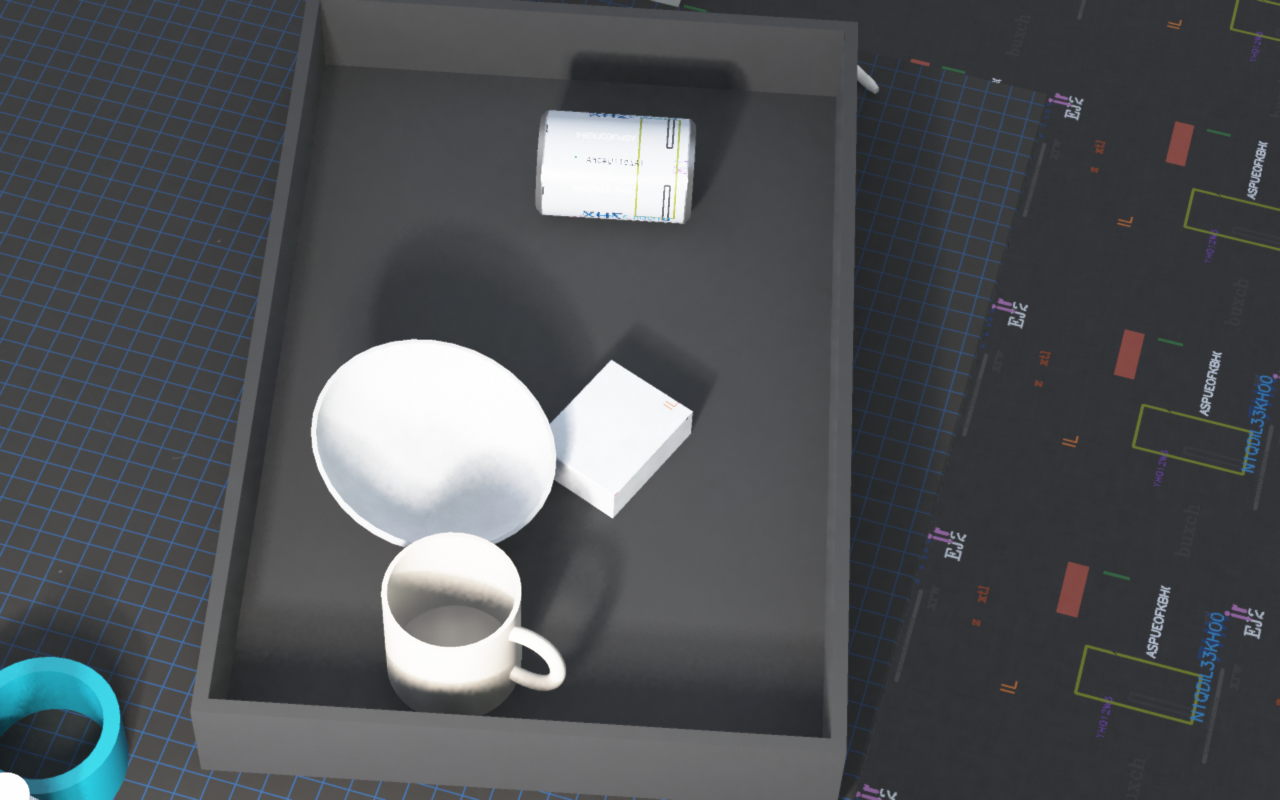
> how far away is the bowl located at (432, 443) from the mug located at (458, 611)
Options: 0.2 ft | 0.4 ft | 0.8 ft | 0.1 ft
0.4 ft
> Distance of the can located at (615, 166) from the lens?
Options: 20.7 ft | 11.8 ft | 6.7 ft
6.7 ft
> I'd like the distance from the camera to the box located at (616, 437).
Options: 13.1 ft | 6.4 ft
6.4 ft
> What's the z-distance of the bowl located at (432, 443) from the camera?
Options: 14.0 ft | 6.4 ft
6.4 ft
